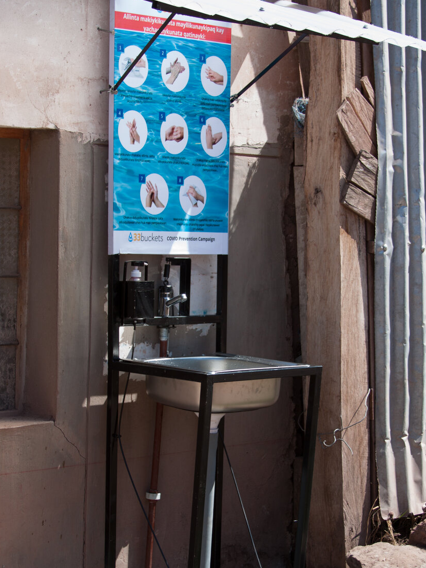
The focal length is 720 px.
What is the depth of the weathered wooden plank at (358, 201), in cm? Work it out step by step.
Opposite edges: (345, 183), (373, 223)
Physical size ~ 26.2 cm
Size in the image = sqrt((373 - 345)**2 + (223 - 183)**2) = 49 px
Depth = focal length * physical size / size in the image = 720 * 26.2 / 49 = 385.0 cm
